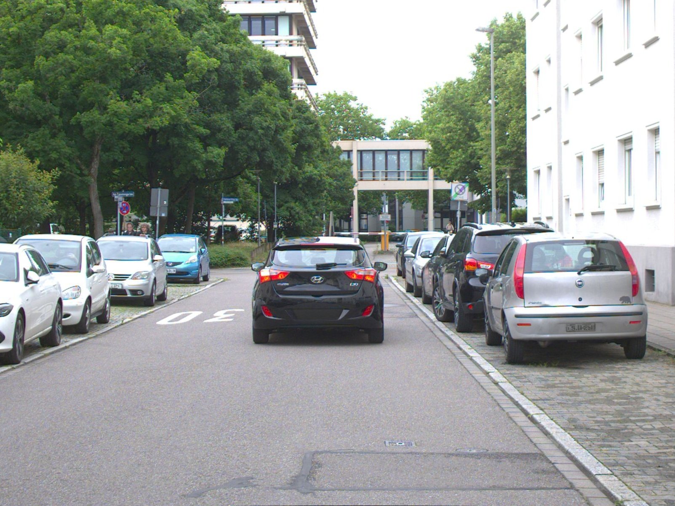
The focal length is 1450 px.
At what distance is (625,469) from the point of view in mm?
9334

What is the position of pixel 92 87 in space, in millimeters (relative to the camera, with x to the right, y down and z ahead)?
(-10764, -7213, 63508)

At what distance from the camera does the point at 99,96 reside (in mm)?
63703

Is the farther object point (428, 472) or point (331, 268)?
point (331, 268)

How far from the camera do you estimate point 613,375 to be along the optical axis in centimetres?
1541

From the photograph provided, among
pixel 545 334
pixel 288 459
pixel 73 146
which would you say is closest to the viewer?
pixel 288 459

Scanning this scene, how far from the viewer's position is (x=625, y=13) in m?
30.8

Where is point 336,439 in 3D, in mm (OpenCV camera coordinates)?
(-10, 1379, 10774)

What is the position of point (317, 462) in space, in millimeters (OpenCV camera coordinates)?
(-140, 1411, 9783)

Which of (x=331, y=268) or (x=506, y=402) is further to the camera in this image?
(x=331, y=268)

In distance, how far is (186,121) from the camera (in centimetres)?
6255

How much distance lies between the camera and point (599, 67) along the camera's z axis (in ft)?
115

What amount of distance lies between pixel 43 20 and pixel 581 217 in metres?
29.1

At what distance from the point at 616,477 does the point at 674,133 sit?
59.0ft

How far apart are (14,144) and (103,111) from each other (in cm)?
1513

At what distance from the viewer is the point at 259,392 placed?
1386 cm

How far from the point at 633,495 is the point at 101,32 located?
180 feet

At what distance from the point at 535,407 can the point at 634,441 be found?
73.2 inches

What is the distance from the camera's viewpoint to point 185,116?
62.6 metres

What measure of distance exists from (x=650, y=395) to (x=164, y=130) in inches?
2338

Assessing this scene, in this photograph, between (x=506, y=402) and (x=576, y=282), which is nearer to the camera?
(x=506, y=402)

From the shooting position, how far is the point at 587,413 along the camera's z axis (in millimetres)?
12280

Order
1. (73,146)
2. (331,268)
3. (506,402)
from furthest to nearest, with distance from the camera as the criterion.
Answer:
(73,146), (331,268), (506,402)
